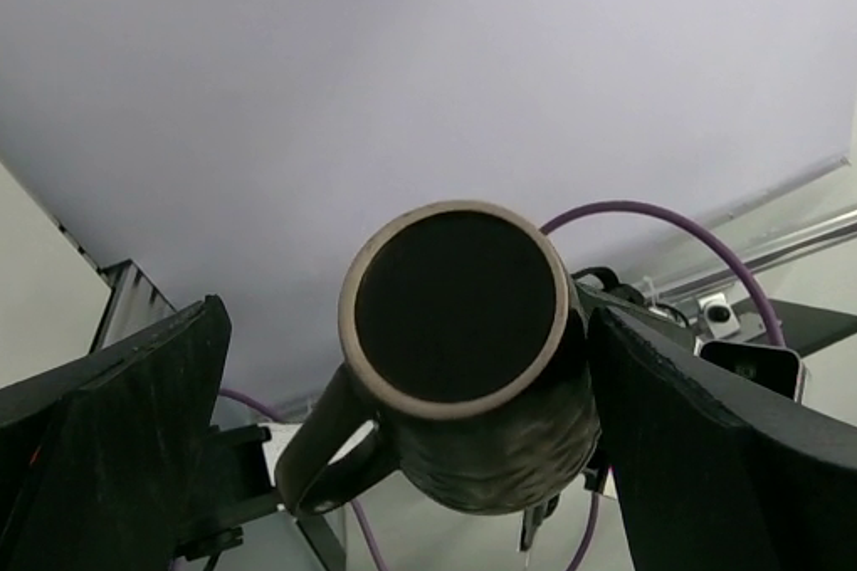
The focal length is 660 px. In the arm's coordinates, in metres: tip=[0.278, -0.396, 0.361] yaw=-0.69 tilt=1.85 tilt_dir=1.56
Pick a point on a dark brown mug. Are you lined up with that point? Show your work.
Dark brown mug: pixel (461, 321)
Spot straight below the gripper: (405, 315)
Error right in the picture ≈ 0.004 m
Error up in the picture ≈ -0.008 m
Picture right, in the arm's axes = (cos(yaw), sin(yaw)) = (cos(-0.69), sin(-0.69)) = (0.771, -0.637)
Picture up, in the arm's axes = (-sin(yaw), cos(yaw)) = (0.637, 0.771)
Move = error right * picture right + error up * picture up = 0.004 * (0.771, -0.637) + (-0.008) * (0.637, 0.771) = (-0.002, -0.009) m
New position = tip + move = (0.278, -0.396) + (-0.002, -0.009) = (0.276, -0.405) m
Distance to move = sqrt((-0.002)^2 + (-0.009)^2) = 0.009 m
Lined up (within 0.02 m)? 0.009 < 0.02, so yes
